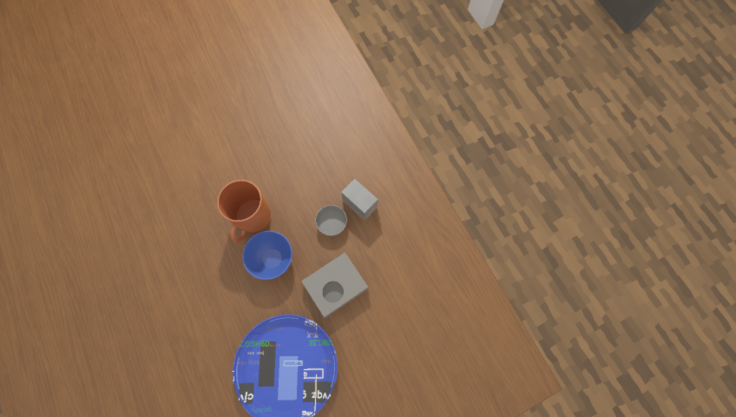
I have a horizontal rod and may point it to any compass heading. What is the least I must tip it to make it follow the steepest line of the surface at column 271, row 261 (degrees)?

approximately 0 deg

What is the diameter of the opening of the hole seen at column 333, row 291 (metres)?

approximately 0.04 m

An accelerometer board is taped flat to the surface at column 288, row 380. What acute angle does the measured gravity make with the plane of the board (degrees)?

approximately 90 deg

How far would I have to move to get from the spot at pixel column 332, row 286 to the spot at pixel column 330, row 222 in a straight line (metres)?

approximately 0.15 m

